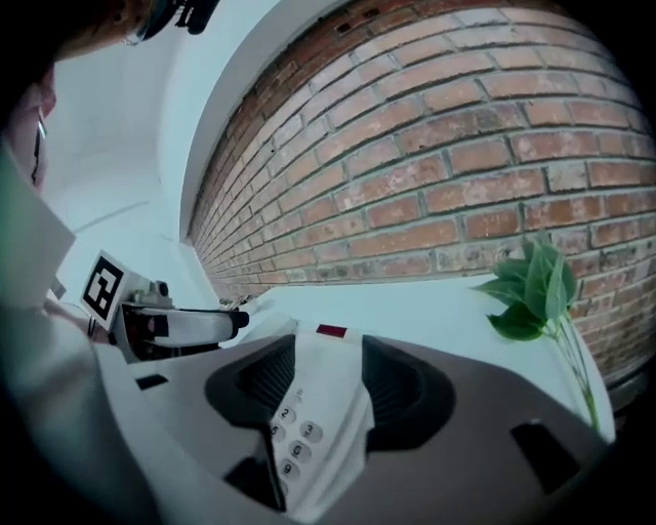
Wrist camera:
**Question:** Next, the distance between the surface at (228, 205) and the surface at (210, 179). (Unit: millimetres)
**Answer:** ~236 millimetres

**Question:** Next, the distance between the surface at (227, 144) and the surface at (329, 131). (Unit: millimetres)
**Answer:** ~500 millimetres

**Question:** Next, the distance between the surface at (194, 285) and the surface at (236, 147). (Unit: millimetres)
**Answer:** ~1872 millimetres

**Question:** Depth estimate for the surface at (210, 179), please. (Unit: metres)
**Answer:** Roughly 0.654 metres.

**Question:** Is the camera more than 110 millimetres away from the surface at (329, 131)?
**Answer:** yes

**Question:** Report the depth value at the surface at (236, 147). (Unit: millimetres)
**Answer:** 451 millimetres.

